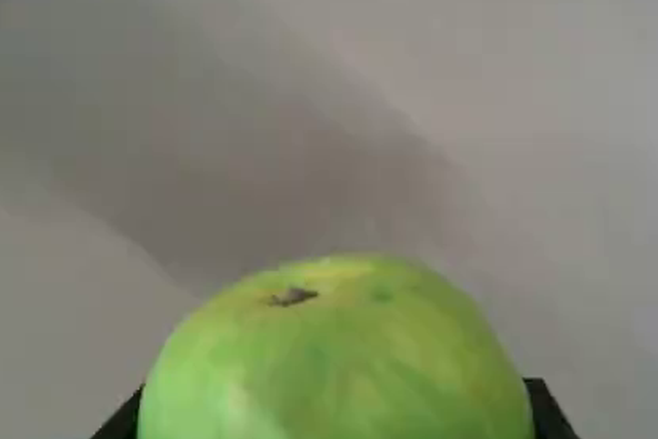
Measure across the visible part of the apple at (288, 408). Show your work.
Real size: about 7.4 cm
Edges: (141, 408), (528, 408)
Size in the image = 528 - 141 = 387 px
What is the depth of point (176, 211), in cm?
23.7
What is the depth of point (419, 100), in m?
0.214
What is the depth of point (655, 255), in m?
0.221
